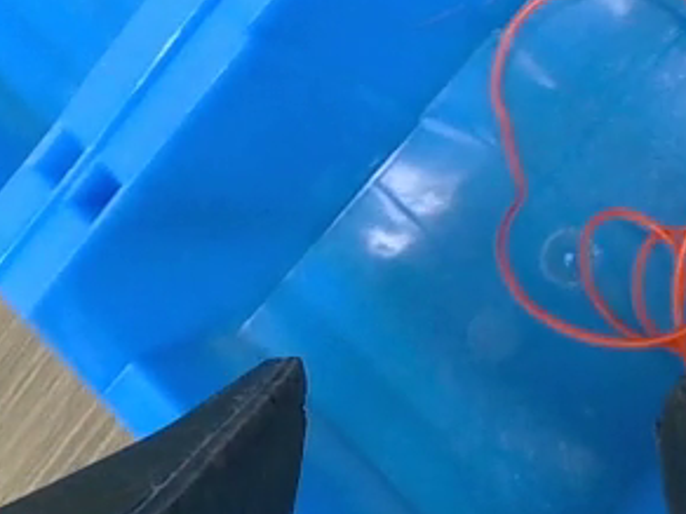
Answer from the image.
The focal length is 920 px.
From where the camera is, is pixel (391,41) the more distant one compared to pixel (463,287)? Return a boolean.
False

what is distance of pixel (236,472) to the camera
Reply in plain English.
The camera is 11.4 cm from pixel (236,472).

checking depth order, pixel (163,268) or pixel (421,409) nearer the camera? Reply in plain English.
I'd say pixel (163,268).

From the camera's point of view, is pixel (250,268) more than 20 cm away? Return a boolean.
True

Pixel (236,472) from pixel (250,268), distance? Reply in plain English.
About 16.8 cm.

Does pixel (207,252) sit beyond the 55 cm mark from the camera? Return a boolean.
False

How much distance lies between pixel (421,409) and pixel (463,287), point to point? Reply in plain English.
approx 4.1 cm

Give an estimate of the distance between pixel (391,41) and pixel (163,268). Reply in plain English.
Roughly 8.1 cm in a straight line.

